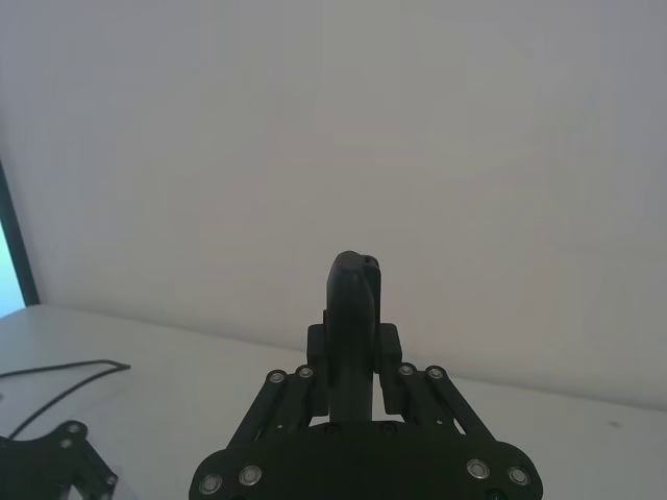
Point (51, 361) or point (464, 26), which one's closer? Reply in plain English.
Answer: point (464, 26)
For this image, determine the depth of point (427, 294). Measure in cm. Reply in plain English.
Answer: Estimated at 51.5 cm.
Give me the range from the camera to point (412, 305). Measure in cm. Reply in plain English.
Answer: Roughly 52.8 cm.
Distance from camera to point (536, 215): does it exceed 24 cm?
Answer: yes
